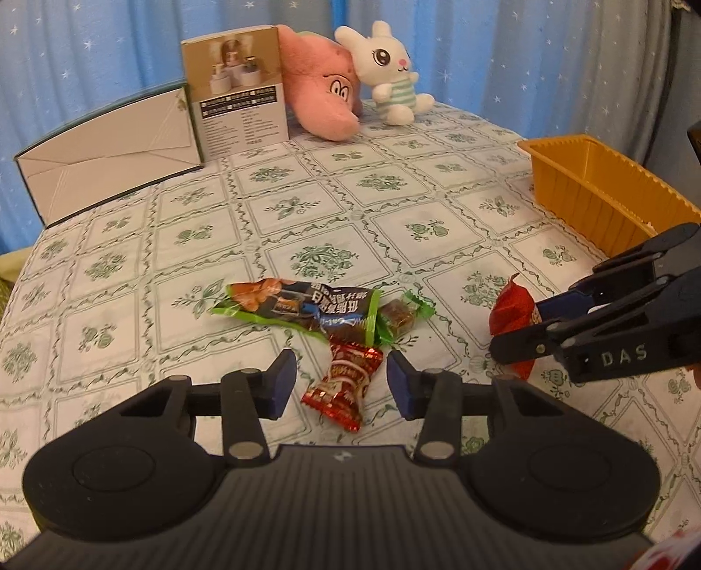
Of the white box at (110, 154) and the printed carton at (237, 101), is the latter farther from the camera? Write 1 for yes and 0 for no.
1
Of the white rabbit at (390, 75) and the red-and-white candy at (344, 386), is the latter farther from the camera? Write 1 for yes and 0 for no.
0
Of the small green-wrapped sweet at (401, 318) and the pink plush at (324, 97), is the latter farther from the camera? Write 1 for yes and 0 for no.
1
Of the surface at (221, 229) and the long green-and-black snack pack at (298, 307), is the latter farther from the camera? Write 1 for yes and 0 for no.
0
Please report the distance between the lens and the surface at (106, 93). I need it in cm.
roughly 51.9 centimeters
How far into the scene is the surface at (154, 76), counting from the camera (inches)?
roughly 22.3 inches
